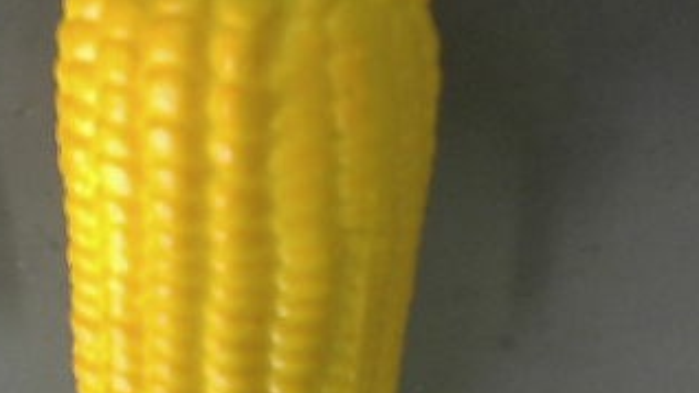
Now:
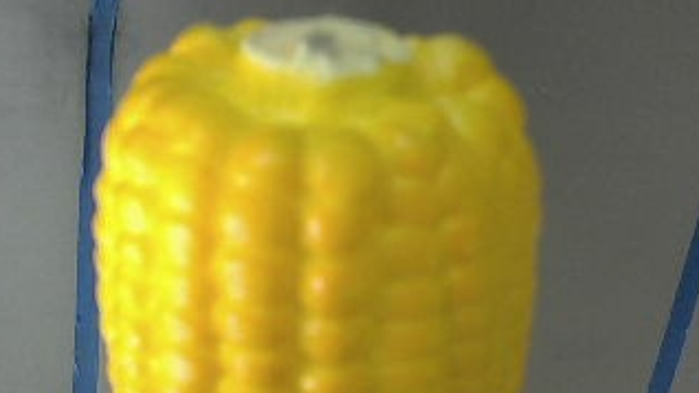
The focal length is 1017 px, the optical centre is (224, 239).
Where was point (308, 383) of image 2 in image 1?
moved
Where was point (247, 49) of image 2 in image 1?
moved
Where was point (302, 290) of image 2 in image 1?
moved
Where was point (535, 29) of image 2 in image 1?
out of view
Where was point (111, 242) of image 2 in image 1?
moved
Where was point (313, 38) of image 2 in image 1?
moved
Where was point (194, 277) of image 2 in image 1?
moved
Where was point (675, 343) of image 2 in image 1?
out of view
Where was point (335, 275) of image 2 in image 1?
moved
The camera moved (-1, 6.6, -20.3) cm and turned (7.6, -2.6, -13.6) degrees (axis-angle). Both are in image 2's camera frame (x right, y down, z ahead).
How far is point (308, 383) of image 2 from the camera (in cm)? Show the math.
Same point in image 1: it moved, so can't triangulate
Depth by eye: about 10.6 cm
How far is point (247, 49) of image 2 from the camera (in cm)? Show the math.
Same point in image 1: it moved, so can't triangulate
Depth by eye: about 10.9 cm
